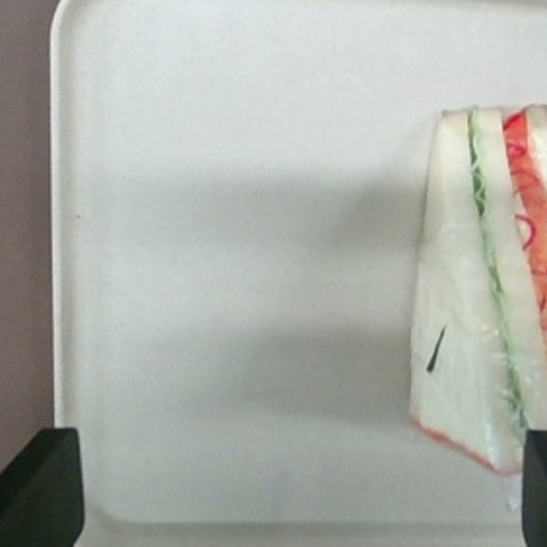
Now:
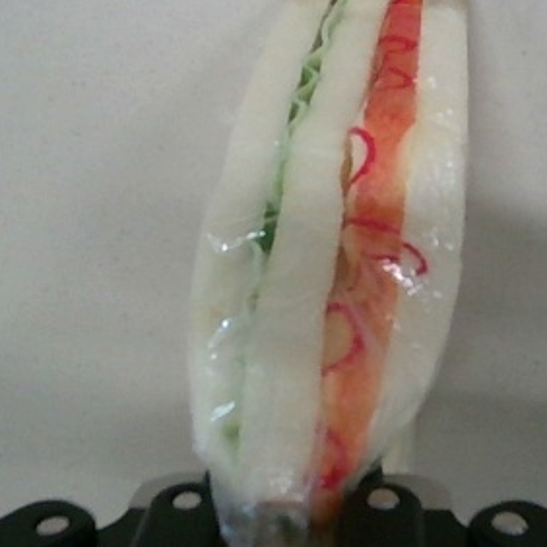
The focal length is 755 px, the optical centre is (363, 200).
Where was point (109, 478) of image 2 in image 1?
[301, 410]
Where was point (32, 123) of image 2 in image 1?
[246, 180]
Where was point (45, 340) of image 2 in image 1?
[257, 323]
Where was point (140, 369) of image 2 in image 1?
[322, 336]
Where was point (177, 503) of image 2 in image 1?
on the gripper
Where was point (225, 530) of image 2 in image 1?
on the gripper
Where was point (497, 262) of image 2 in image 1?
out of view
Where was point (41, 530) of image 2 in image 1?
on the gripper
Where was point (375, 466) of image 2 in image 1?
on the gripper
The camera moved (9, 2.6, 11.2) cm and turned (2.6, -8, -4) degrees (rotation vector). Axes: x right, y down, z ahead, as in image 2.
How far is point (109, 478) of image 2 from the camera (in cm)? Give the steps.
Same point in image 1: (301, 410)
Lens distortion: small
With the camera's turn undone = (301, 410) rotated by (-2.6, 8, 4) degrees = (391, 446)
Shift in x = 391 - 109 = 282 px
Pixels from centre = 391 - 363 = 28 px
Depth = (focal length * move right - pixels from centre * move ahead) / shift = (755 * 9 - 28 * 11.2) / 282 = (6795 - 313.6) / 282 = 6481.4 / 282 = 23.0 cm
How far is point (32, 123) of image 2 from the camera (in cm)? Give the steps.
Same point in image 1: (246, 180)
Lens distortion: small
With the camera's turn undone = (246, 180) rotated by (-2.6, 8, 4) degrees = (353, 210)
Shift in x = 353 - 32 = 321 px
Pixels from centre = 353 - 363 = -10 px
Depth = (focal length * move right - pixels from centre * move ahead) / shift = (755 * 9 - (-10) * 11.2) / 321 = (6795 - (-112)) / 321 = 6907 / 321 = 21.5 cm
